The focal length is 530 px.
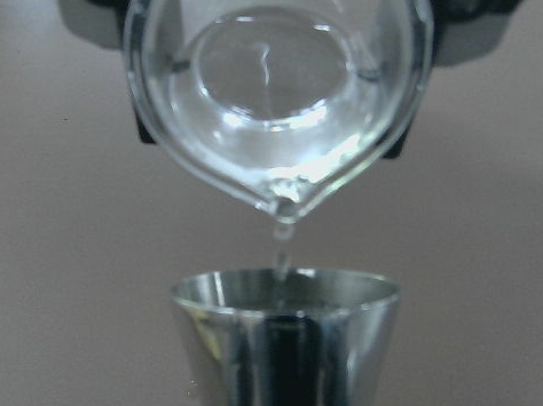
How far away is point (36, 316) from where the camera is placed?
325 millimetres

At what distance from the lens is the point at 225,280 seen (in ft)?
0.432

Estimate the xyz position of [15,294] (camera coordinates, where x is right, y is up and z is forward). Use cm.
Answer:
(-16.5, -5.9, 33.6)

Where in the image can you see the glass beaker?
(280, 97)

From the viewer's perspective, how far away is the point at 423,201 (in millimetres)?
423

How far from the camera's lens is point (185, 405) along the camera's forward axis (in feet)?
0.944

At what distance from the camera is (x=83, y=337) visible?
12.40 inches

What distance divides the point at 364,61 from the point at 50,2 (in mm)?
710

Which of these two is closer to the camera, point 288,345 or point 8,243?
point 288,345

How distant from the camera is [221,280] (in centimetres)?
13.1

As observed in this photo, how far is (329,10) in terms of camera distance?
114 millimetres

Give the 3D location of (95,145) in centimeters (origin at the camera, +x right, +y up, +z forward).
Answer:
(-15.6, 5.1, 46.2)

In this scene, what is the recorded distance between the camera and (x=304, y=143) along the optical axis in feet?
0.433

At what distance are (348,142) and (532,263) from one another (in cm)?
30.0

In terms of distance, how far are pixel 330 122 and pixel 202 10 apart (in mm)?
41

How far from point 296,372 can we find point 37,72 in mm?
557

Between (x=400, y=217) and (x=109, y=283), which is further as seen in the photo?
(x=400, y=217)

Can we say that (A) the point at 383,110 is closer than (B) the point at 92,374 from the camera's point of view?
Yes
